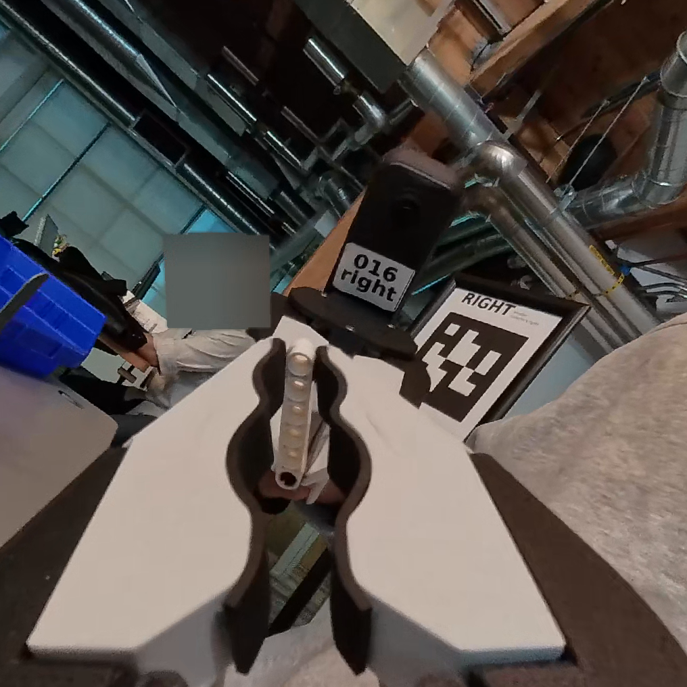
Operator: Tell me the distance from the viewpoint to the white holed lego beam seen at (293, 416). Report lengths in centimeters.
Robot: Looks like 14.6 centimeters.
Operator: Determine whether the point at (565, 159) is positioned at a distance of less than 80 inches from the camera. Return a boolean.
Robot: False
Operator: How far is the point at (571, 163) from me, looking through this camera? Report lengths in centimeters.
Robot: About 342.7 centimeters.
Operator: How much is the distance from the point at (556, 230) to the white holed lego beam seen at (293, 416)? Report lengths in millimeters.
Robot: Approximately 2932 millimeters.
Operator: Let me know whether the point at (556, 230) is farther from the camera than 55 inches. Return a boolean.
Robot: True
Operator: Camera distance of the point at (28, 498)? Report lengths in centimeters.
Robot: It's about 27.7 centimeters away.
